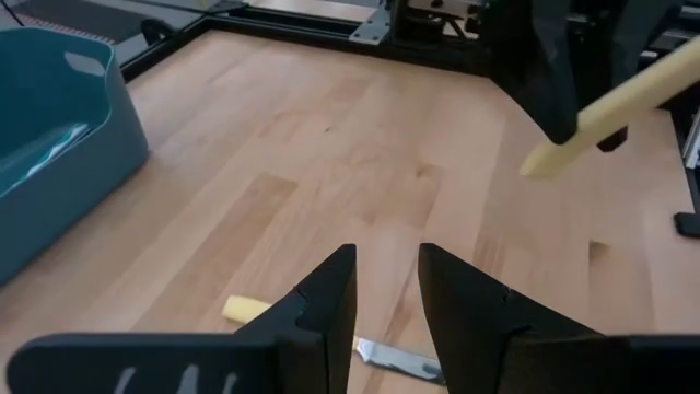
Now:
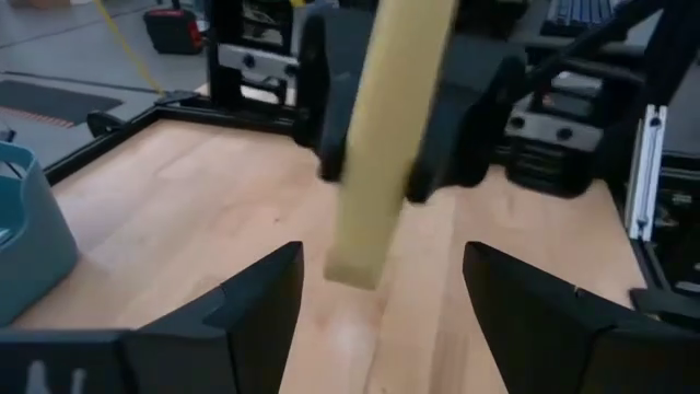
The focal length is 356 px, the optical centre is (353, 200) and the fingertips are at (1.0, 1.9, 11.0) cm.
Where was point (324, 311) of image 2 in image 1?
[372, 211]
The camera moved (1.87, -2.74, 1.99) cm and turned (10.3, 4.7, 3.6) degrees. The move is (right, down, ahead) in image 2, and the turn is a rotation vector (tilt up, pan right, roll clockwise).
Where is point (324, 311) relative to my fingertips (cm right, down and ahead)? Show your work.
Match in image 1: (372, 211)
Lens distortion: small
Without the rotation = (372, 211) rotated by (-10.3, -4.7, -3.6) degrees = (346, 276)
Shift in y = 276 − 311 = -35 px
Pixels from centre = 276 − 200 = 76 px
Depth = (focal length × move down − pixels from centre × move ahead) ÷ shift = (356 × (-2.74) − 76 × 1.99) ÷ (-35) = (-975.44 − 151.24) ÷ (-35) = -1126.68 ÷ (-35) = 32.2 cm
Right of the camera = (x − centre x) × depth ÷ focal length = (324 − 353) × 32.2 ÷ 356 = -2.6 cm
Down from the camera = (y − centre y) × depth ÷ focal length = (311 − 200) × 32.2 ÷ 356 = 10.0 cm
From the fingertips = (right, down, depth) − fingertips = (-2.6, 10.0, 32.2) − (1.0, 1.9, 11.0) = (-3.6, 8.1, 21.2) cm
Between the fingers? no
